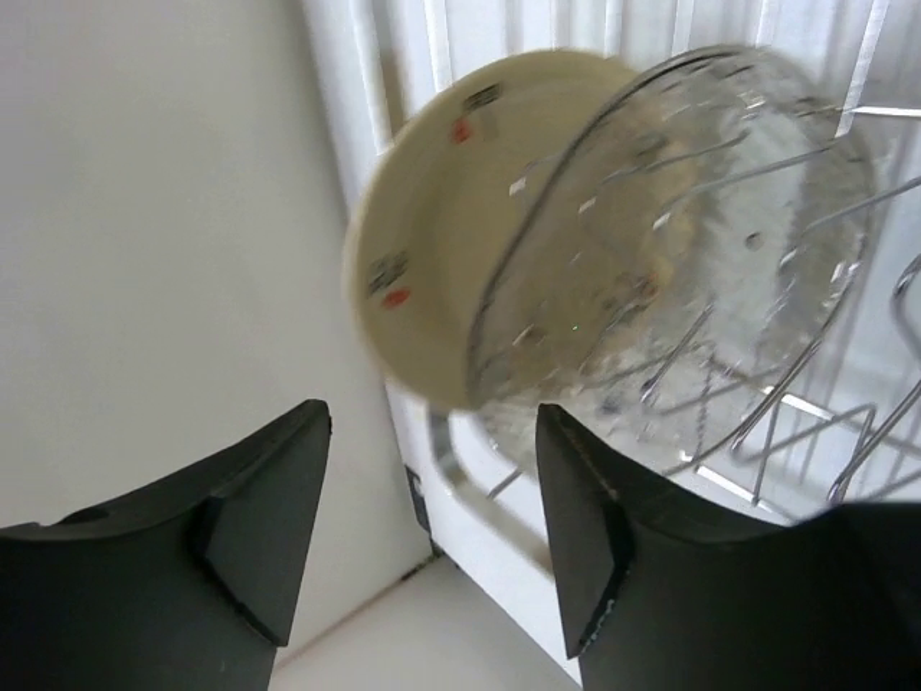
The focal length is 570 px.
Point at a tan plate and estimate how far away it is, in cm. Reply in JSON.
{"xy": [432, 246], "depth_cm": 21.9}
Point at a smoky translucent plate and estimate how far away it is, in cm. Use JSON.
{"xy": [691, 246], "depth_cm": 25.8}
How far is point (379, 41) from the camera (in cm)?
38.5
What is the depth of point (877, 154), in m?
0.19
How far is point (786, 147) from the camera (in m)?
0.21
